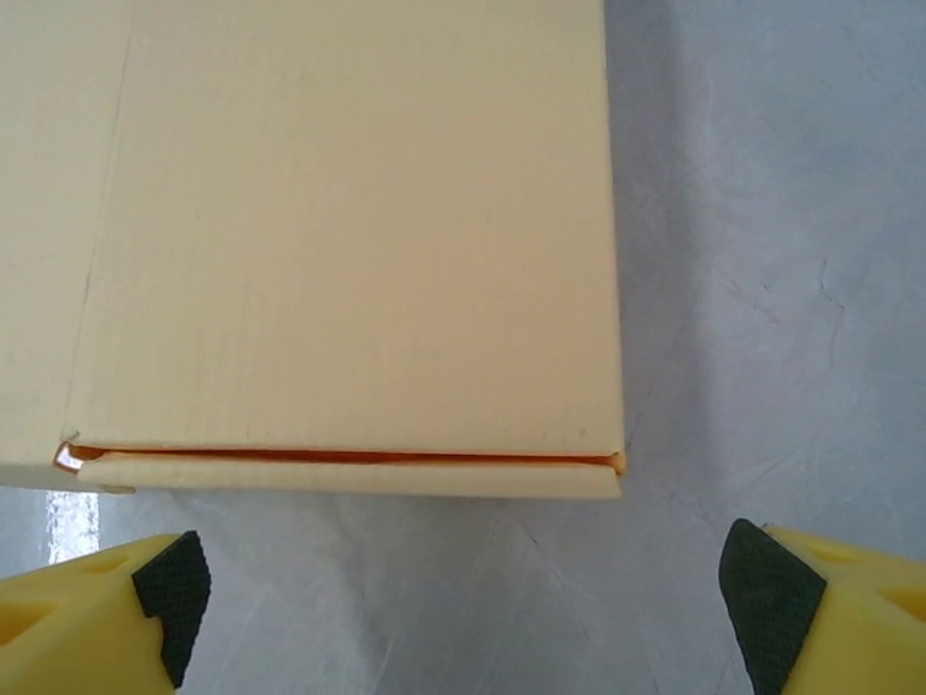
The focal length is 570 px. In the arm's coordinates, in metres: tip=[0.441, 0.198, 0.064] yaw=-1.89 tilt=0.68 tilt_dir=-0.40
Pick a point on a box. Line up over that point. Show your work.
Box: pixel (347, 232)
Going straight down, the gripper lands at: (452, 534)
Error right in the image ≈ -0.022 m
Error up in the image ≈ 0.061 m
Image right, in the arm's axes = (cos(yaw), sin(yaw)) = (cos(-1.89), sin(-1.89)) = (-0.314, -0.949)
Image up, in the arm's axes = (-sin(yaw), cos(yaw)) = (0.949, -0.314)
Move = error right × image right + error up × image up = -0.022 × (-0.314, -0.949) + 0.061 × (0.949, -0.314) = (0.065, 0.002) m
Target = tip + move = (0.441, 0.198) + (0.065, 0.002) = (0.506, 0.200) m
Length of the move = √(0.065² + 0.002²) = 0.065 m
Lined up before the move (within 0.02 m)? 0.065 ≥ 0.02, so no
